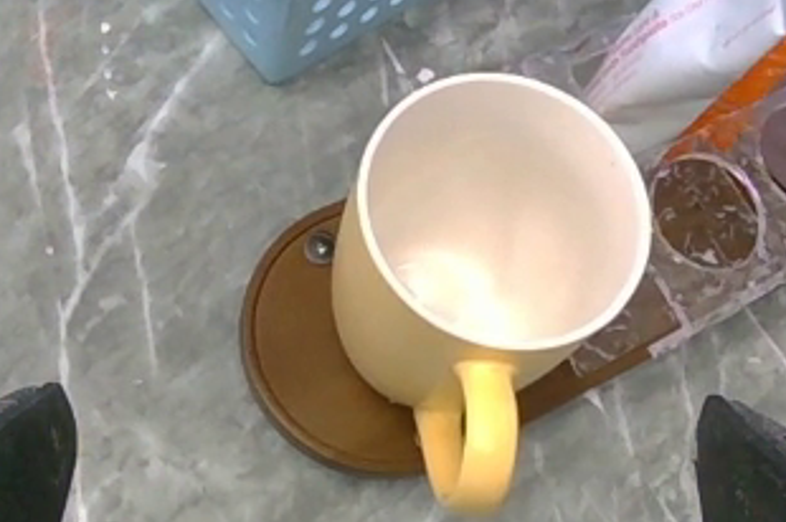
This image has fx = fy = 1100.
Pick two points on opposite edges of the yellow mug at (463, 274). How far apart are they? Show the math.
Actual size ≈ 10.3 cm
Opposite edges: (387, 397), (575, 99)
Apparent size = √((575 - 387)² + (397 - 99)²) = 352 px
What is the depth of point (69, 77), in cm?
41.5
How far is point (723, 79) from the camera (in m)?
0.29
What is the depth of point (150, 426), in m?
0.38
